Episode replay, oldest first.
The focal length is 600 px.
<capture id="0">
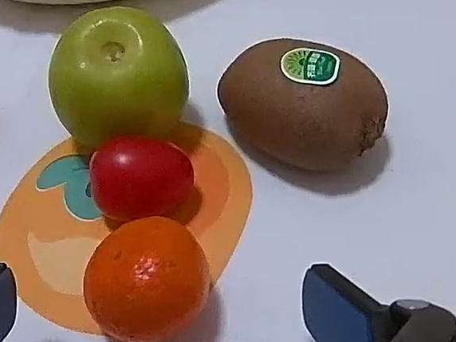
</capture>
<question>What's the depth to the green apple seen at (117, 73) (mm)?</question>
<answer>around 205 mm</answer>
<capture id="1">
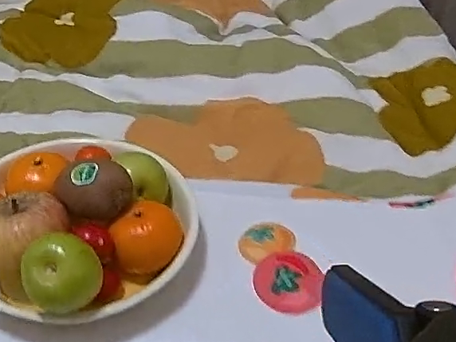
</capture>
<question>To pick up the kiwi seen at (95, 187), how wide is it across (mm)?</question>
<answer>around 52 mm</answer>
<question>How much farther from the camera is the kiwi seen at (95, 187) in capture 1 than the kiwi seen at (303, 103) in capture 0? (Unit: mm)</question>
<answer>229 mm</answer>
